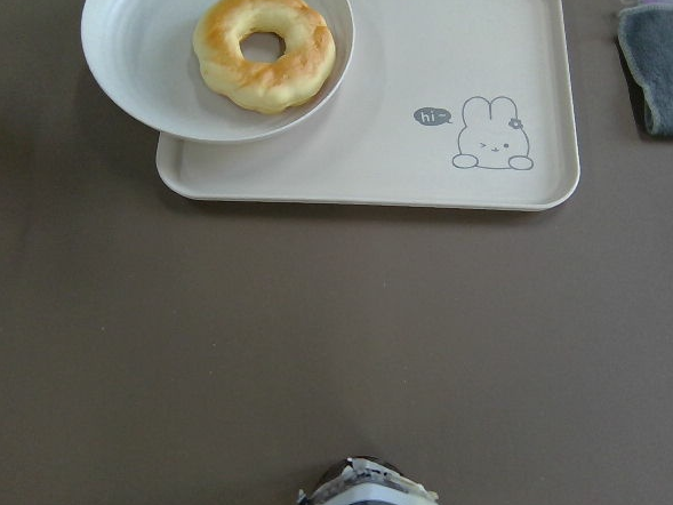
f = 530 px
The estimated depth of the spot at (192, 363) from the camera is 35 centimeters.
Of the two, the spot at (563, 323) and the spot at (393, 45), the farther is the spot at (393, 45).
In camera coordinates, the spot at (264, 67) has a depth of 38 centimeters.
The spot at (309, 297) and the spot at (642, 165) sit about 27 centimeters from each other.
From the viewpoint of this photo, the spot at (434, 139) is 40 centimeters away.
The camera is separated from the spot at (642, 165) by 39 centimeters.
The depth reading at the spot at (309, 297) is 36 centimeters.
